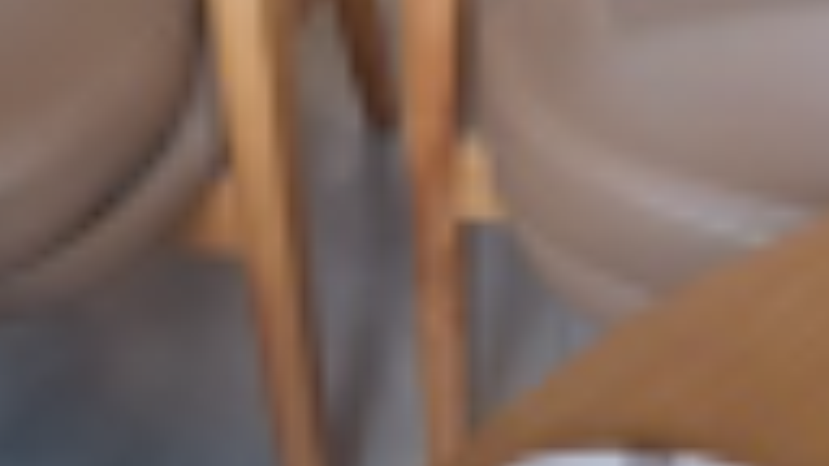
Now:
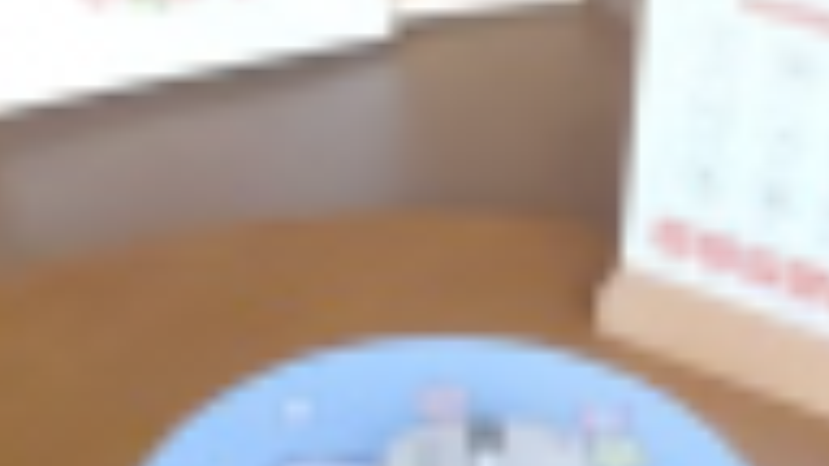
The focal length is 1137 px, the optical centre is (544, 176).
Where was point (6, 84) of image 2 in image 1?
out of view
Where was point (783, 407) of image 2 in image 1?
out of view
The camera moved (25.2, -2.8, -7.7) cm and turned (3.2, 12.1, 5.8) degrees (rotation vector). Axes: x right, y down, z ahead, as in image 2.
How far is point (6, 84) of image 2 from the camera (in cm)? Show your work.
Match in image 1: out of view, so can't triangulate
Depth by eye ≈ 65.2 cm
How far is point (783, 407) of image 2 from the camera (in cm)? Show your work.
Match in image 1: out of view, so can't triangulate
Depth by eye ≈ 36.9 cm
